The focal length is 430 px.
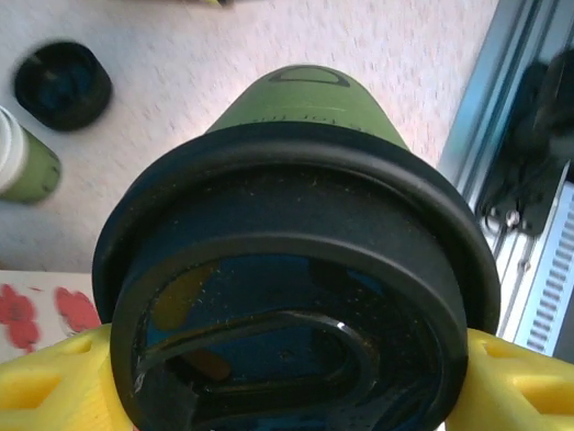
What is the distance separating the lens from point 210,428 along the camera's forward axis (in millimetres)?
92

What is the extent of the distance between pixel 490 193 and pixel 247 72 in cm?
29.9

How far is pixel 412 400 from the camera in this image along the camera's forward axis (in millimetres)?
88

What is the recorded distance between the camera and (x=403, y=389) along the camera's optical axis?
0.286 feet

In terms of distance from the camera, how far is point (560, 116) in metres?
0.347

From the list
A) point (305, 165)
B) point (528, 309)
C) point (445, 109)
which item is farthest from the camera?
point (445, 109)

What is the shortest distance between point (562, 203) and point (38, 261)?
0.564 m

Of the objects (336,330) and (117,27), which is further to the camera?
(117,27)

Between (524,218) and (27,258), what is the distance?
20.73 inches

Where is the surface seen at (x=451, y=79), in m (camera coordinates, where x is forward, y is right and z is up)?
(0.483, 0.188, 0.156)

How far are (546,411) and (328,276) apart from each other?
1.58 inches

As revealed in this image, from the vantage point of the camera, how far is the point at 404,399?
8.8cm

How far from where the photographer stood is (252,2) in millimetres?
500

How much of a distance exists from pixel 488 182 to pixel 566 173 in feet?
0.287

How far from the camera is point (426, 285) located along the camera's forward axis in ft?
0.223

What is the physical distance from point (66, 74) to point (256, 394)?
18.27 inches

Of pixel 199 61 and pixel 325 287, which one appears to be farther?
pixel 199 61

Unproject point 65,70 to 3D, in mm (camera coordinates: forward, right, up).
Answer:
(449, -240, 156)

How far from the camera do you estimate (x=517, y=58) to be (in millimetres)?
485

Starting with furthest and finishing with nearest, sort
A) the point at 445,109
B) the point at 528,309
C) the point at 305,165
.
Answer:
the point at 445,109, the point at 528,309, the point at 305,165

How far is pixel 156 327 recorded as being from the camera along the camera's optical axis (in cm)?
8.1

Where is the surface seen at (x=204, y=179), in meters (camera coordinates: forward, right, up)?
(0.074, -0.014, 0.006)

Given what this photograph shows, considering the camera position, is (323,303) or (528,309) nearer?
(323,303)
